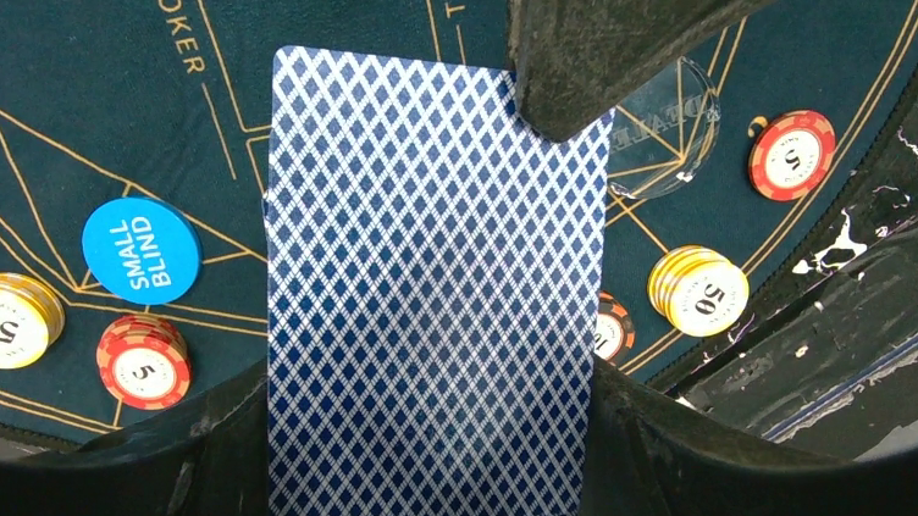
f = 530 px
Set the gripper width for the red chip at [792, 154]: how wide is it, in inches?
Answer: Around 1.7in, I'd say.
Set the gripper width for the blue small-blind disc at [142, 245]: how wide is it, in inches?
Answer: Around 2.0in, I'd say.
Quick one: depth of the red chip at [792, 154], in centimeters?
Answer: 24.3cm or so.
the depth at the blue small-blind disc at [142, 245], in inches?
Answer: 9.1in, roughly.
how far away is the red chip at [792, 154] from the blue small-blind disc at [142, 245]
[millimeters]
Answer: I'd say 299mm.
